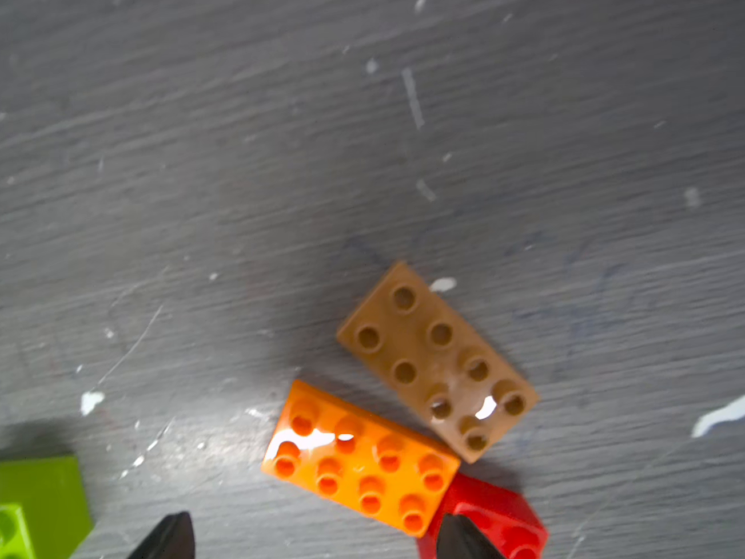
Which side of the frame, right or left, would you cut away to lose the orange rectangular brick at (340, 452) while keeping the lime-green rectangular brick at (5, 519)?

right

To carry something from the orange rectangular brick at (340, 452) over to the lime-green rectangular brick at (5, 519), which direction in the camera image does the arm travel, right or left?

left

